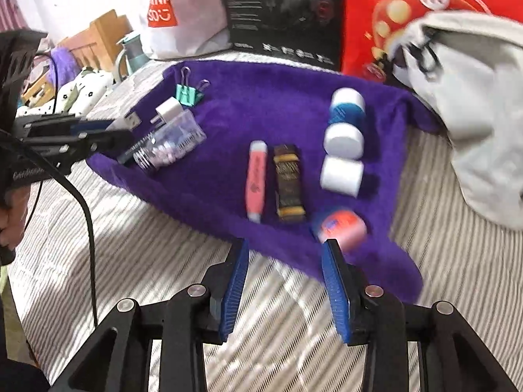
(1) 4 cm wide hole, the black-and-gold tube at x=288, y=188 pass or not
Solution: yes
(2) I'd like the distance from the camera to the pink tube at x=256, y=186.
Solution: 20.9 cm
(3) Distance, the pink tube at x=256, y=186 to the small pink tin at x=340, y=225?
Solution: 8.2 cm
(4) Which one is farther, camera-wise: the small pink tin or the black-and-gold tube at x=288, y=188?
Solution: the black-and-gold tube
